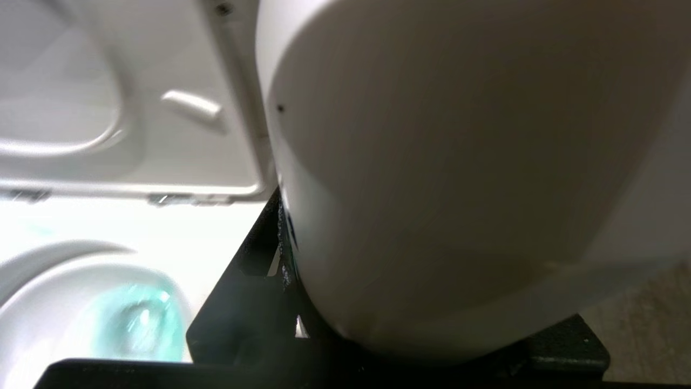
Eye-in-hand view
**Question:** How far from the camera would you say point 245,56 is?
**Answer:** Roughly 26.8 cm.

